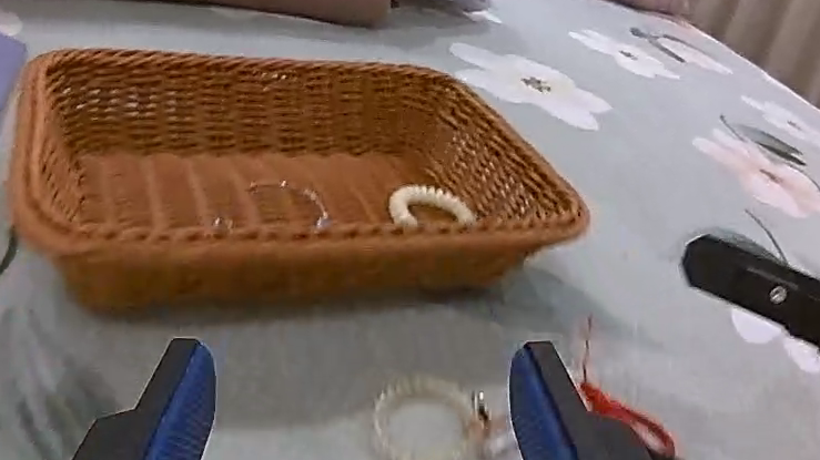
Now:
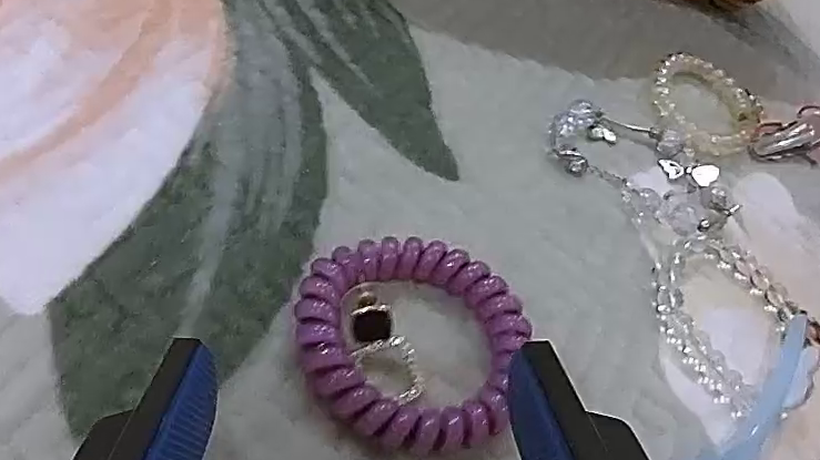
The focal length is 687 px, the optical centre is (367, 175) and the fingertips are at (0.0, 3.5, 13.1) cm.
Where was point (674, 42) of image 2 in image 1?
[403, 360]
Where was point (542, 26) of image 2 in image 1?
[262, 386]
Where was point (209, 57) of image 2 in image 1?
out of view
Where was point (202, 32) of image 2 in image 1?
out of view
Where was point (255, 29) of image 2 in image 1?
[2, 458]
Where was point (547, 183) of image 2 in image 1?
out of view
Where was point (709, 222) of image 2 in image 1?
out of view
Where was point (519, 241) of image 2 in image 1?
out of view
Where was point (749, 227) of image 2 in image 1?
out of view
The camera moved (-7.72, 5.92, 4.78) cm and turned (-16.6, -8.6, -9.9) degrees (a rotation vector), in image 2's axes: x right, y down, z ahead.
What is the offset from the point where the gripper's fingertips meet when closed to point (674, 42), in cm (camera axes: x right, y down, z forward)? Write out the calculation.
Match in image 1: (403, 360)
Lens distortion: too large to triangulate
Depth ≈ 28.0 cm
Right of the camera ≈ 13.7 cm
Down from the camera ≈ -5.9 cm
From the fingertips = (right, down, depth) - fingertips = (13.7, -5.9, 28.0) - (0.0, 3.5, 13.1) = (13.7, -9.4, 14.9) cm
Between the fingers? no
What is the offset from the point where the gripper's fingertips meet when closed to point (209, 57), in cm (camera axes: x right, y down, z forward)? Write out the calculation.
Match in image 1: out of view, so can't triangulate
Depth ≈ 18.7 cm
Right of the camera = (x - centre x) × depth / focal length = (209 - 367) × 18.7 / 687 = -4.3 cm
Down from the camera = (y - centre y) × depth / focal length = (57 - 175) × 18.7 / 687 = -3.2 cm
From the fingertips = (right, down, depth) - fingertips = (-4.3, -3.2, 18.7) - (0.0, 3.5, 13.1) = (-4.3, -6.7, 5.6) cm
Between the fingers? no
